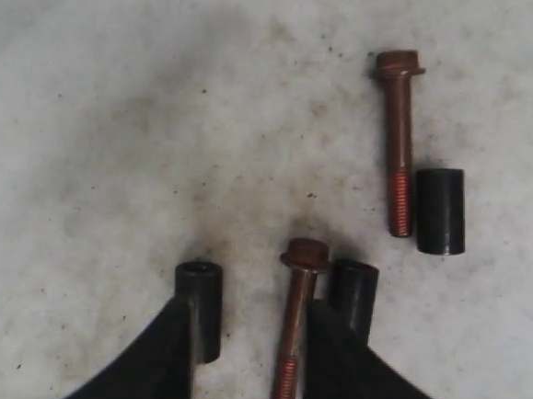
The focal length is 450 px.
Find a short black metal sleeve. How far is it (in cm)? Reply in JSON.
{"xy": [198, 279], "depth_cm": 16.0}
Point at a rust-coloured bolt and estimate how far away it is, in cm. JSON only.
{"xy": [307, 255], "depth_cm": 16.9}
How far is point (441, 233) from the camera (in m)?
0.180
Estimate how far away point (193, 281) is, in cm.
16.0
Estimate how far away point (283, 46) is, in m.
0.174
